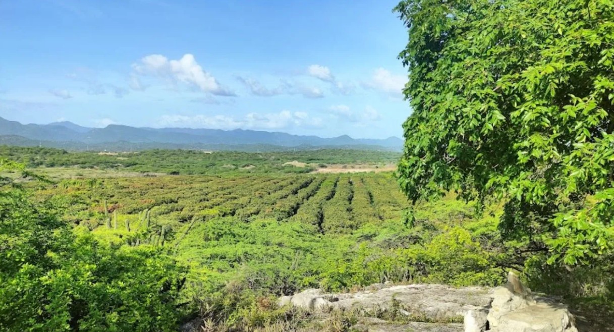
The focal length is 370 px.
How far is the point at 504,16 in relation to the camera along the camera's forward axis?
4.92 meters

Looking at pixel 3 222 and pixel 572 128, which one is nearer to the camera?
pixel 572 128

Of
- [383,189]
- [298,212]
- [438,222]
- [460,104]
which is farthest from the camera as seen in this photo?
[383,189]

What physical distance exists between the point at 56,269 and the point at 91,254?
2.55ft

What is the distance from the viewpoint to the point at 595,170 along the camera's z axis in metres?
3.50

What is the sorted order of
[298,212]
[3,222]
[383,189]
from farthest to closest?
1. [383,189]
2. [298,212]
3. [3,222]

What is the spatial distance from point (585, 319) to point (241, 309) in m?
6.45

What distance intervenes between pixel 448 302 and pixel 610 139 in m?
6.00

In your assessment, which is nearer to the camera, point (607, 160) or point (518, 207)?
point (607, 160)

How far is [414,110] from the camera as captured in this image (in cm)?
618

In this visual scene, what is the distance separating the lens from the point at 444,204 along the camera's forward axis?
2152 centimetres

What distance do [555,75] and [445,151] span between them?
1.77m

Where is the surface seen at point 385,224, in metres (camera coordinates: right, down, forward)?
(6.18, 4.58, 29.00)

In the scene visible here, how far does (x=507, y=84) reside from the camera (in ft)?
13.9

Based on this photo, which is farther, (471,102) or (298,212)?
(298,212)

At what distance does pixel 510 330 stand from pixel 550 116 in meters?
2.91

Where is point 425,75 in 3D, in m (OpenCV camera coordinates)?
(2.11, -1.62, 6.59)

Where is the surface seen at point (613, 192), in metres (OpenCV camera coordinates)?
(2.76, 0.24, 3.33)

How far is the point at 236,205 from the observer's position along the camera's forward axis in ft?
156

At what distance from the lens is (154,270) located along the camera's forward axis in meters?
6.82

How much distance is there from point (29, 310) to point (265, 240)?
1866cm

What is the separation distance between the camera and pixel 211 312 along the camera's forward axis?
7711 mm

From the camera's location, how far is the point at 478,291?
9406mm
